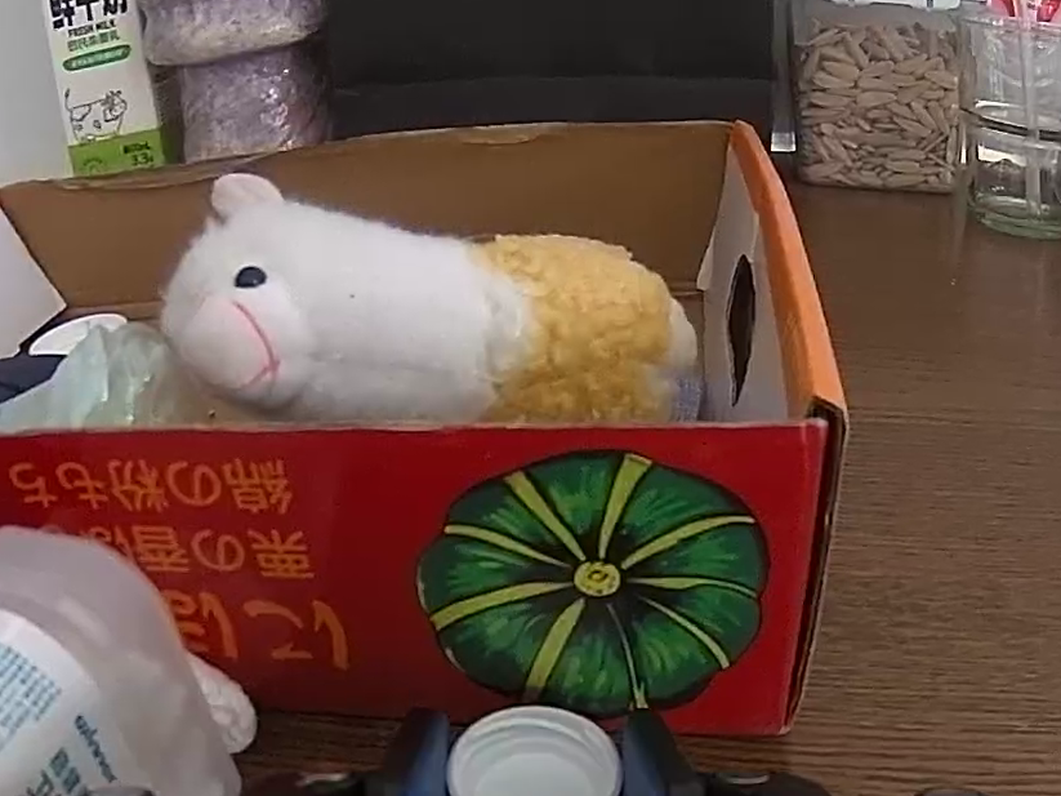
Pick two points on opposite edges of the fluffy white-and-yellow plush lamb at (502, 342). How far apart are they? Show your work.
Real span ≈ 12.4 cm
Endpoints: (169, 280), (694, 379)
Apparent span = √((694 − 169)² + (379 − 280)²) = 534 px
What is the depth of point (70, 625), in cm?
12.1
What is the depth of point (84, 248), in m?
0.385
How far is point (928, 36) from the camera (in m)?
0.444
